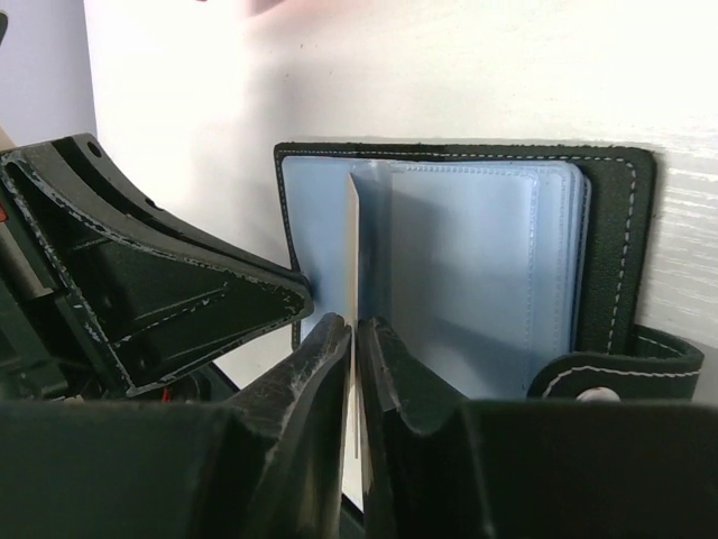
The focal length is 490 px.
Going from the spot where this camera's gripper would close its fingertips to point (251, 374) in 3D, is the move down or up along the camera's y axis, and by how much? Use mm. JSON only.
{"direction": "down", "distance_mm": 50}

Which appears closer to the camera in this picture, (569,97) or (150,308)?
(569,97)

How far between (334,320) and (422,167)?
0.057 m

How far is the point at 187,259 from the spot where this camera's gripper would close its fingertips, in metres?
0.079

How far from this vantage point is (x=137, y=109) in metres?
0.432

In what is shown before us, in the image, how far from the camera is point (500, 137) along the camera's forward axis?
0.139 metres

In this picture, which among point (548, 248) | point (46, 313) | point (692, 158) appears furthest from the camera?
point (46, 313)

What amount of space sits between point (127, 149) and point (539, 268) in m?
0.460

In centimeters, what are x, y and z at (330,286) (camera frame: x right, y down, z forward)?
(-1.2, 0.7, 20.5)

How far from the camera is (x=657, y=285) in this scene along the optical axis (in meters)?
0.111

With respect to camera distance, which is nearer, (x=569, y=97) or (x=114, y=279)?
(x=569, y=97)

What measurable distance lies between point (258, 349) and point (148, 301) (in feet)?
0.381

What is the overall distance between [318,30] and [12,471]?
0.204 meters

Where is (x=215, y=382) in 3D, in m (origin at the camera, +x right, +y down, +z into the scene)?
(-0.108, 0.085, 0.365)

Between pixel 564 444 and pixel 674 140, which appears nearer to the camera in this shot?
pixel 564 444

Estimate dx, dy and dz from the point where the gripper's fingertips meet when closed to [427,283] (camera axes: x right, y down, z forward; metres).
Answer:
(0.025, -0.013, 0.011)

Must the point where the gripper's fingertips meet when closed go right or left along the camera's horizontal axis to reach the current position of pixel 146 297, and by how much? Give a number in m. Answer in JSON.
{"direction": "left", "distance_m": 0.081}

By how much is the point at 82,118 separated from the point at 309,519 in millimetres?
667

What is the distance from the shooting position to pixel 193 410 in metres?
0.034

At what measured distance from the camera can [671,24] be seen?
0.101 meters

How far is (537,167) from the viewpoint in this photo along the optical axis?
12.3cm

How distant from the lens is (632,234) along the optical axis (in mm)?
111

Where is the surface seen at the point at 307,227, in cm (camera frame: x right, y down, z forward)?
(-2.2, -1.8, 21.0)

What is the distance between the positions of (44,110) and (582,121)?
25.54 inches

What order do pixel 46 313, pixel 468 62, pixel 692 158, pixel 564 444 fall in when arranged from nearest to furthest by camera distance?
pixel 564 444, pixel 692 158, pixel 468 62, pixel 46 313

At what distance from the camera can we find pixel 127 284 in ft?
0.611

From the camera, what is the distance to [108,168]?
20.7 centimetres
